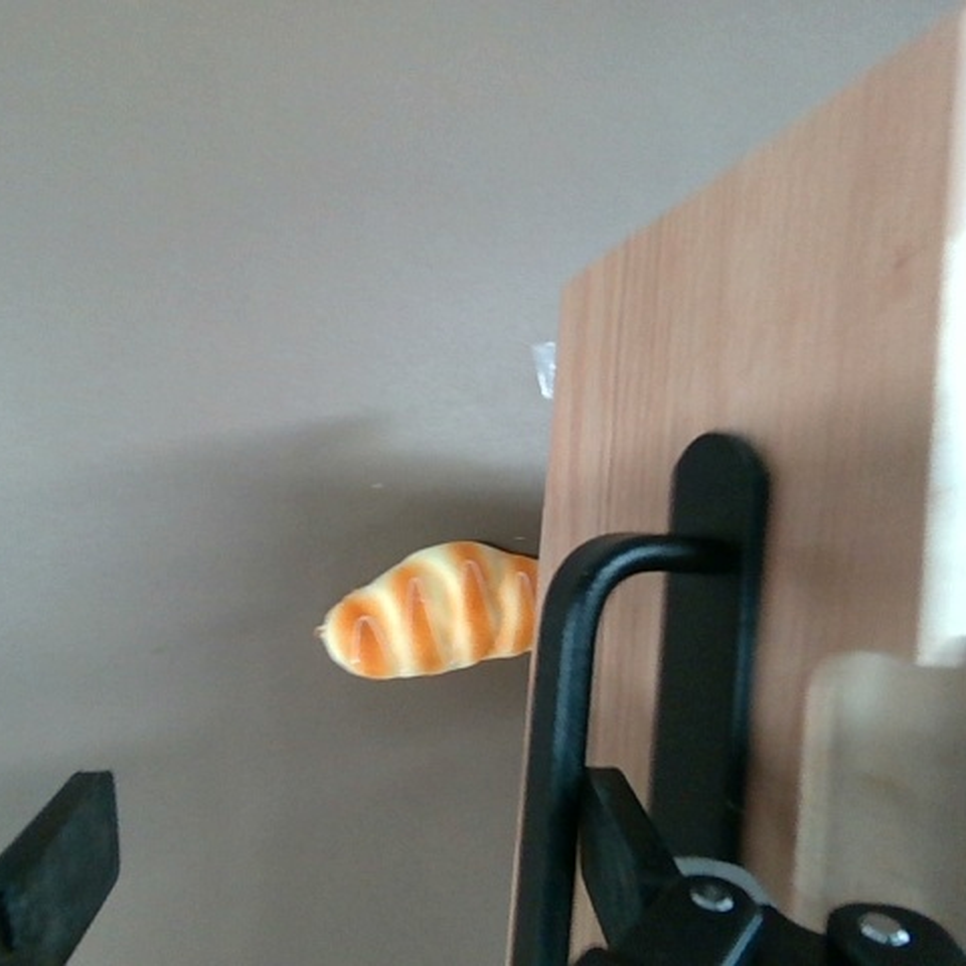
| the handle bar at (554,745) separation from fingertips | 4.5 cm |
